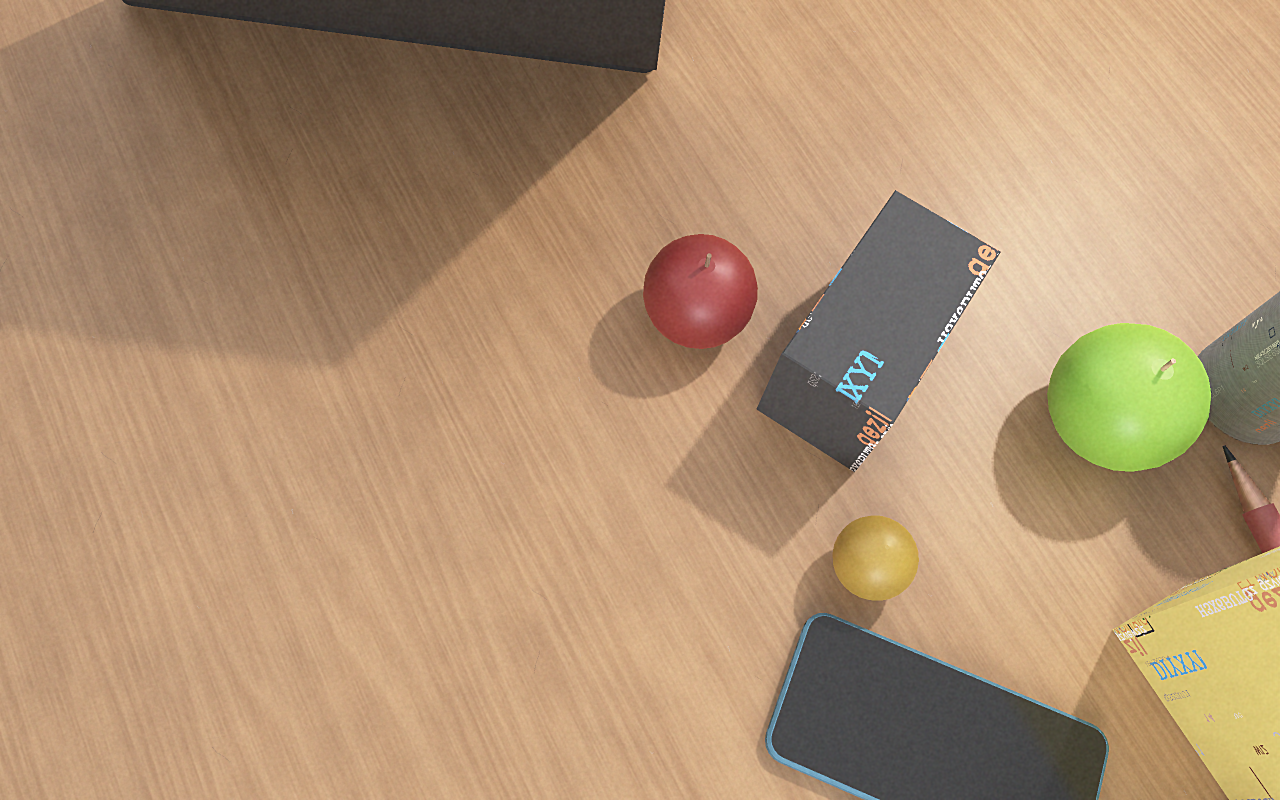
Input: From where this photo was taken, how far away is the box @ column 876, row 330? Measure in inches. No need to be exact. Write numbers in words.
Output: twenty-one inches
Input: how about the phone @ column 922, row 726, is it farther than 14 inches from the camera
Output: yes
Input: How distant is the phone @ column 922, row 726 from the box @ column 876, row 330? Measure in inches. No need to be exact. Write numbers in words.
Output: eight inches
